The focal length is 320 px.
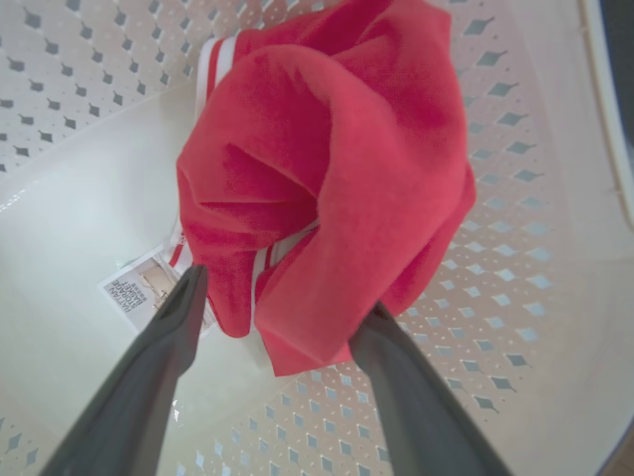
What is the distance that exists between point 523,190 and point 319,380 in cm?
14.6

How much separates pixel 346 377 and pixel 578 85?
0.551ft

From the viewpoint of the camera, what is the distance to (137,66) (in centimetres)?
16.8

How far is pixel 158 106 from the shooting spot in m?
0.198

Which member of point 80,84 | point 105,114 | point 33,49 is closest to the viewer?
point 33,49

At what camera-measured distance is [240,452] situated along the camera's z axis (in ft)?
0.570

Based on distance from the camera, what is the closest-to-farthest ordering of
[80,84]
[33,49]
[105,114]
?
1. [33,49]
2. [80,84]
3. [105,114]

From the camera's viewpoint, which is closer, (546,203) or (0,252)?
(546,203)

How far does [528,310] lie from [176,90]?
23.0cm

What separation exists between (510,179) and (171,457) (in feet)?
0.793

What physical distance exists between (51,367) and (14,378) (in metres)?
0.021

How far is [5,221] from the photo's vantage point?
0.168 metres

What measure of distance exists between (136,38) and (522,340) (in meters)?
0.232

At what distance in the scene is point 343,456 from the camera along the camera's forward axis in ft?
0.502

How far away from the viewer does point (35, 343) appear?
18.0 centimetres

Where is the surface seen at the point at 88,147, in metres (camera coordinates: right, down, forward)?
(-0.140, -0.056, 0.184)

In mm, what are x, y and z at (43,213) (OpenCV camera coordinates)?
(-168, -16, 178)

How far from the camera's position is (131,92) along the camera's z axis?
0.182 meters

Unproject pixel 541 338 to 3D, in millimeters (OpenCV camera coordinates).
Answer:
(98, 44, 147)

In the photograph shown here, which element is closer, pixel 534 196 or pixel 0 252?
pixel 534 196

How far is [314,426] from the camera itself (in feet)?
0.563

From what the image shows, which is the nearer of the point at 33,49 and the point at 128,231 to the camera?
the point at 33,49

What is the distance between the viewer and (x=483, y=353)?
0.160 m
